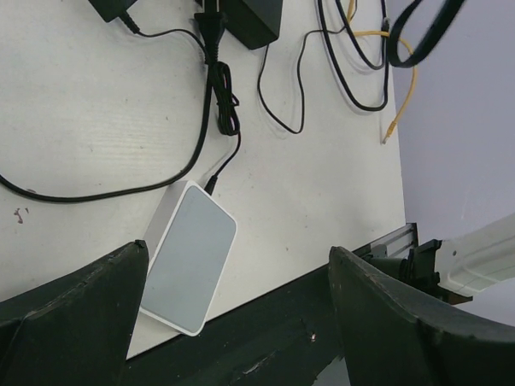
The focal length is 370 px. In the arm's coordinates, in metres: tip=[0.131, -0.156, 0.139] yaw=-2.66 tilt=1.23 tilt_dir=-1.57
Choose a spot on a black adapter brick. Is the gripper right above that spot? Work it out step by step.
Black adapter brick: at (247, 26)
Where the gripper would land: (72, 248)
Offset right in the picture ≈ 0.143 m
Offset up in the picture ≈ 0.212 m
Picture right, in the arm's axes = (cos(yaw), sin(yaw)) = (cos(-2.66), sin(-2.66)) = (-0.886, -0.463)
Picture up, in the arm's axes = (-sin(yaw), cos(yaw)) = (0.463, -0.886)
Move = offset right × picture right + offset up × picture up = 0.143 × (-0.886, -0.463) + 0.212 × (0.463, -0.886) = (-0.029, -0.254) m
Goal = tip + move = (0.131, -0.156) + (-0.029, -0.254) = (0.102, -0.410) m
Length of the move = √((-0.029)² + (-0.254)²) = 0.256 m
Lined up (within 0.02 m)? 0.256 ≥ 0.02, so no
